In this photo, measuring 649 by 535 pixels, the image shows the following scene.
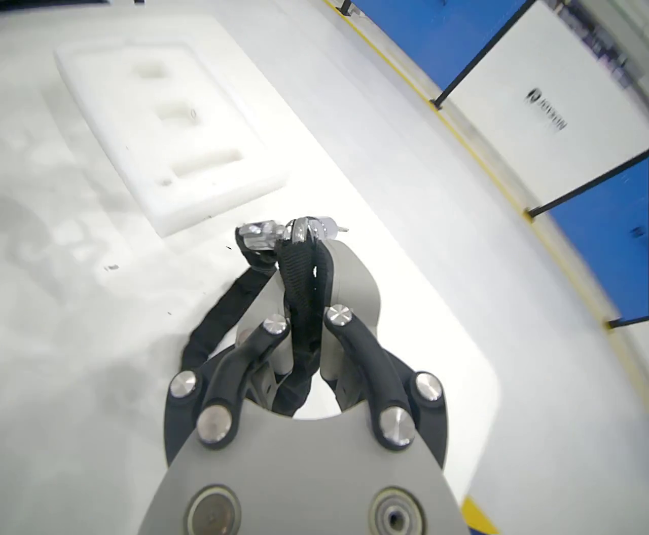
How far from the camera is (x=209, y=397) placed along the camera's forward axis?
6.1 cm

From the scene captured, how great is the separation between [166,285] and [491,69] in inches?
99.39

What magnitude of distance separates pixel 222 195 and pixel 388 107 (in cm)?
200.7

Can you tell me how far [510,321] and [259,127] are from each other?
1818mm

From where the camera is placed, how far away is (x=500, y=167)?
2.12 m

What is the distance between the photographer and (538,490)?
3.529ft

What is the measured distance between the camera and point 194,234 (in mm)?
296

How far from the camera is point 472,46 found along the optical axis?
1.74 meters

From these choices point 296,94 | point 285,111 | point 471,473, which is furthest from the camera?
point 296,94

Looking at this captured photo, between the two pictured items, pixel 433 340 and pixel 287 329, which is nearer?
pixel 287 329

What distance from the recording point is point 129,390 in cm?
21.4

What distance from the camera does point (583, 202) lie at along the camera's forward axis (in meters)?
1.82

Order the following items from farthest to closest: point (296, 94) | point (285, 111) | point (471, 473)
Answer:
point (296, 94)
point (285, 111)
point (471, 473)

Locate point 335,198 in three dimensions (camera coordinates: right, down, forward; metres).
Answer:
(0.027, -0.100, 0.422)

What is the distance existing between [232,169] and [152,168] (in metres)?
0.09

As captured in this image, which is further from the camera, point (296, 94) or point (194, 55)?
point (296, 94)

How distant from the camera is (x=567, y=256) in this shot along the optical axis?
2.13m

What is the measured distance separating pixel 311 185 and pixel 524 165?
7.775ft

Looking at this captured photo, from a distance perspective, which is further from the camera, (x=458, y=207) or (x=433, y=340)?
(x=458, y=207)

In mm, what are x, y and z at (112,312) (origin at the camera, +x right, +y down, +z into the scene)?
(-205, 56, 231)

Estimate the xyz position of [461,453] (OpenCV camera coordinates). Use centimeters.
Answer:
(21.1, 29.4, 33.8)

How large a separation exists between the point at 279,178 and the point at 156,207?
0.16 meters

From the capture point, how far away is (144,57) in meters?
0.32
